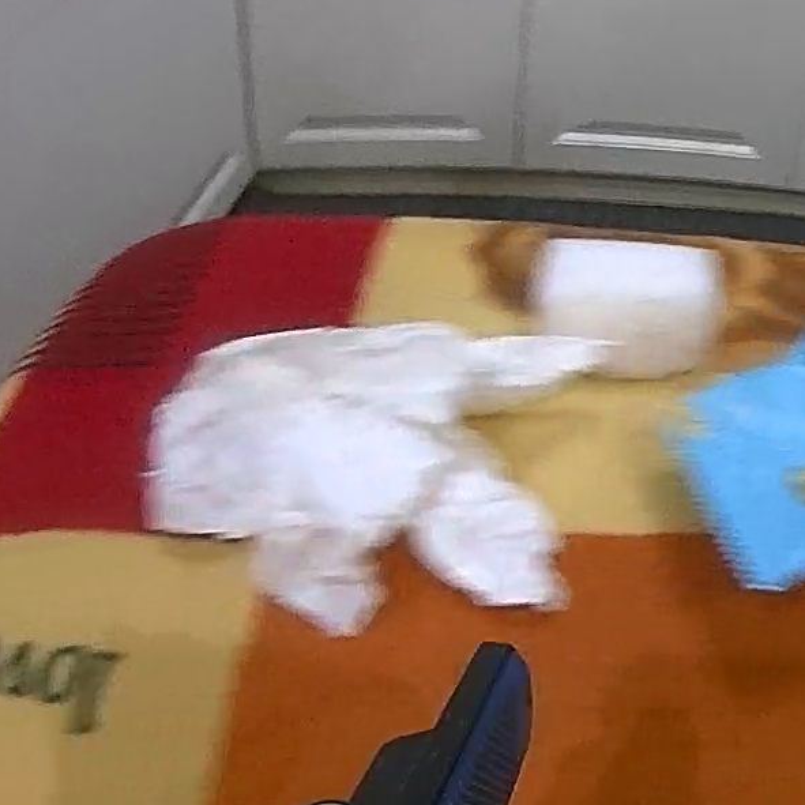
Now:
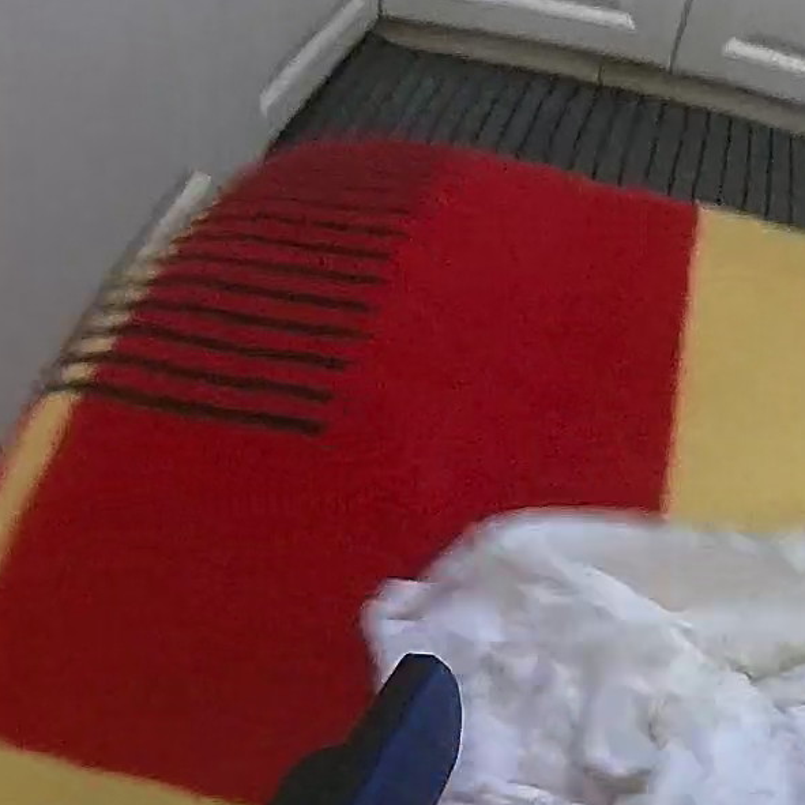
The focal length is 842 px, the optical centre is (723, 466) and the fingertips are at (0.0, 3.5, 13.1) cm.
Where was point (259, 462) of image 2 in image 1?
[123, 382]
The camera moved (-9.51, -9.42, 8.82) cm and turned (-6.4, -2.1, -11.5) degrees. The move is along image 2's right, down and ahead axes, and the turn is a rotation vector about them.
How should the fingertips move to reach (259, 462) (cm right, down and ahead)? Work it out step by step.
Same point in image 1: (123, 382)
Lens distortion: too large to triangulate
Estimated depth ≈ 14.8 cm
Right of the camera ≈ -9.2 cm
Down from the camera ≈ -0.1 cm
Offset = (right, down, depth) - fingertips = (-9.2, -0.1, 14.8) - (0.0, 3.5, 13.1) = (-9.2, -3.6, 1.7) cm
If I closed now, would that point be between the fingertips? no
